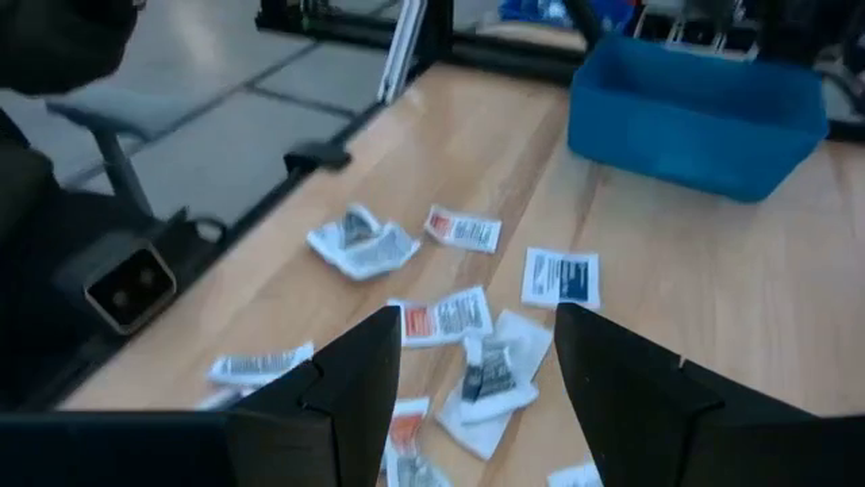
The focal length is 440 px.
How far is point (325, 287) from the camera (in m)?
0.296
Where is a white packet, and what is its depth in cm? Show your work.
Pixel: (464, 230)
Edges: (426, 221), (497, 239)
Size in the image = √((497 − 426)² + (239 − 221)²) = 73 px
Actual size ≈ 5.5 cm
Distance = focal length × actual size ÷ size in the image = 440 × 5.5 ÷ 73 = 33.2 cm
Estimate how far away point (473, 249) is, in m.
0.319
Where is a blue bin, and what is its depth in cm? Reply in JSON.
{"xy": [707, 122], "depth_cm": 32.5}
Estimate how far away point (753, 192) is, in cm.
34.5
